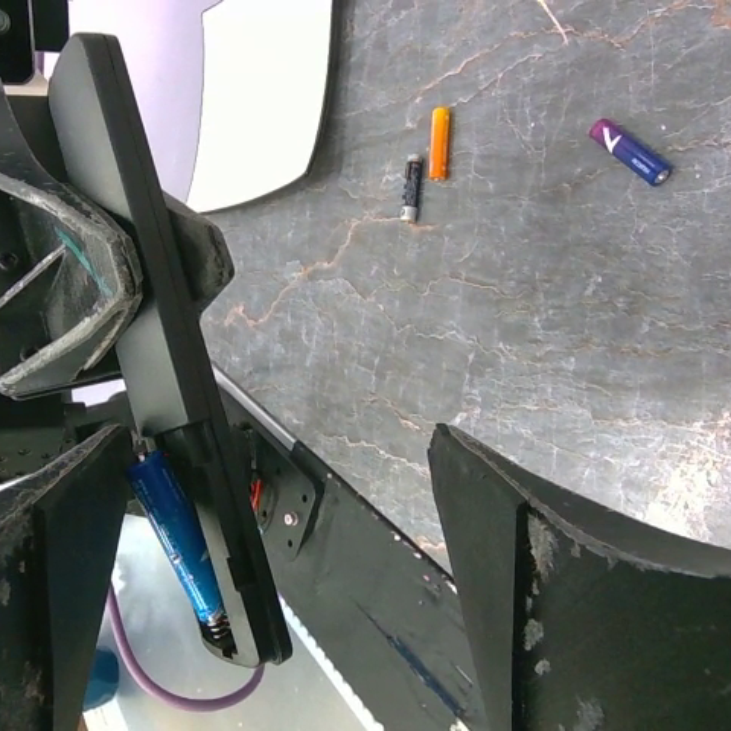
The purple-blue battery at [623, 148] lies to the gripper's right.
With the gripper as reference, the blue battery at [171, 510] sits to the left.
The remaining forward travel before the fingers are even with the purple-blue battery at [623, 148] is 16.3 centimeters.
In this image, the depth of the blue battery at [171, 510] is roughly 14.1 centimeters.
